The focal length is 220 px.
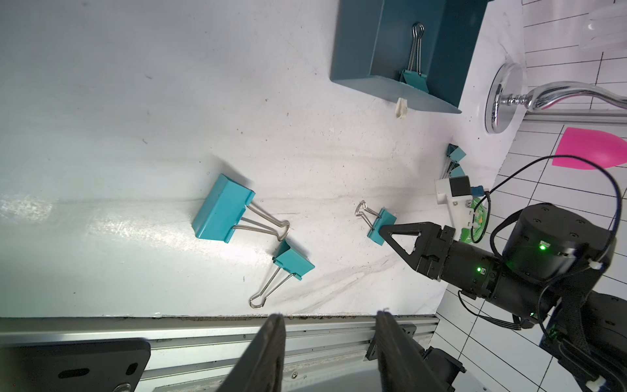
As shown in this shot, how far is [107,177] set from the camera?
0.153m

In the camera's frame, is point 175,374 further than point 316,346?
No

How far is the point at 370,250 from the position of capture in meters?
0.388

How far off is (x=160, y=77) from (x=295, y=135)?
0.385 feet

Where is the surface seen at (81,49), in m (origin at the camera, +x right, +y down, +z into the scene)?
(-0.144, -0.082, 0.131)

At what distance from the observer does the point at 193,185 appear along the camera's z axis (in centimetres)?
18.8

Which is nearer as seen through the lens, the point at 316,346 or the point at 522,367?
the point at 316,346

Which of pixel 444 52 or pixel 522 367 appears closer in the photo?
pixel 444 52

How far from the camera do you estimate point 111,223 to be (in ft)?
0.530

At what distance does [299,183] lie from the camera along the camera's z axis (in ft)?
0.834

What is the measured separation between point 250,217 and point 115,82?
0.138 m

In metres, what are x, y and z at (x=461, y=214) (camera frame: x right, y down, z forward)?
(0.197, 0.023, 0.316)

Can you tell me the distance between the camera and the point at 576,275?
0.660 feet

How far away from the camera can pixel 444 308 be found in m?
0.763

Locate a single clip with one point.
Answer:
(414, 79)

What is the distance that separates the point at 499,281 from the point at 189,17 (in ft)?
1.182

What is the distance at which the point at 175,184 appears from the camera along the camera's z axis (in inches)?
7.06

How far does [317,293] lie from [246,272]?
5.05 inches
